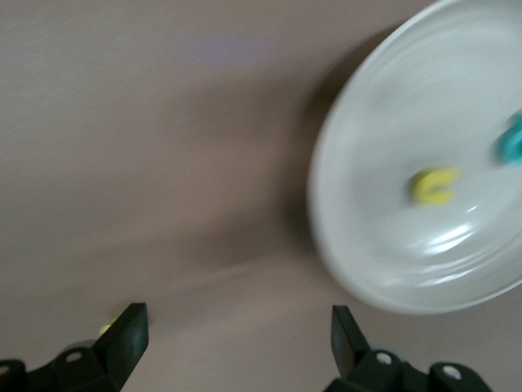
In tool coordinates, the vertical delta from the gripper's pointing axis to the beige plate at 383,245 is 2 centimeters up.
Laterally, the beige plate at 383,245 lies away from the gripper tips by 9 centimeters to the right.
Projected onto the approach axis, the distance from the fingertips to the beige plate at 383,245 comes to 6 centimeters.
